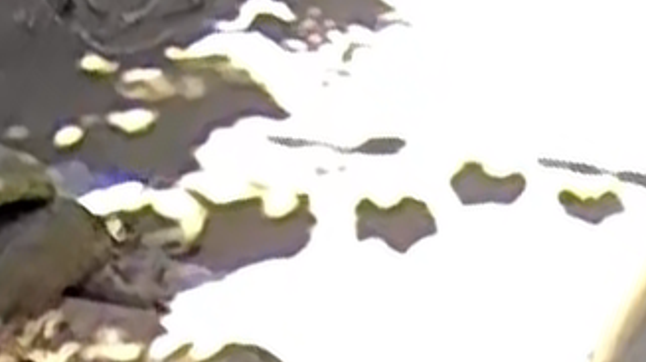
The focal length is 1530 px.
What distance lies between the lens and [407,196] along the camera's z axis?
5.972ft

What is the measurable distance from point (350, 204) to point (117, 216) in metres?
0.27

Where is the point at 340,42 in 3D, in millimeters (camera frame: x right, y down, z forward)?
(26, -200, 2213)

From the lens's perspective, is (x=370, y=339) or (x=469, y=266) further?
(x=469, y=266)

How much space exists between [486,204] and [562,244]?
115 mm

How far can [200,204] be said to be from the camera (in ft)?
5.98

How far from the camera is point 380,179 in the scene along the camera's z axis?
72.89 inches

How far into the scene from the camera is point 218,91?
2107mm

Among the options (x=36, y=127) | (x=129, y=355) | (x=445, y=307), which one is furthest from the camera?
(x=36, y=127)

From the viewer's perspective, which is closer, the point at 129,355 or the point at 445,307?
the point at 129,355

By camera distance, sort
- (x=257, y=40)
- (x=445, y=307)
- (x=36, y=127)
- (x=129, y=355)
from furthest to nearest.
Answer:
(x=257, y=40) → (x=36, y=127) → (x=445, y=307) → (x=129, y=355)

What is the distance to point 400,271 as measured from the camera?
170.3cm

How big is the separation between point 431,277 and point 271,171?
28.4 cm

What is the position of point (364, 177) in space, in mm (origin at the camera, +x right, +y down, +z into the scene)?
(51, -5, 1862)

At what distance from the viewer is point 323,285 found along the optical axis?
1.65 meters

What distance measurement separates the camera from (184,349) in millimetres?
1452

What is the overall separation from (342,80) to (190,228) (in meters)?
0.45

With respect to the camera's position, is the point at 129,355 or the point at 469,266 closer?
the point at 129,355

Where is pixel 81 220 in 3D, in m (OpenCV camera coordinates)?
(-0.248, 0.041, 1.604)

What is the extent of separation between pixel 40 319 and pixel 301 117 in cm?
64.2

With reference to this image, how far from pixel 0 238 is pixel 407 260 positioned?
1.492 ft

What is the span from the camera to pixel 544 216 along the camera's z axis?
1833mm

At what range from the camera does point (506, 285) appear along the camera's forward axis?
1.69 m
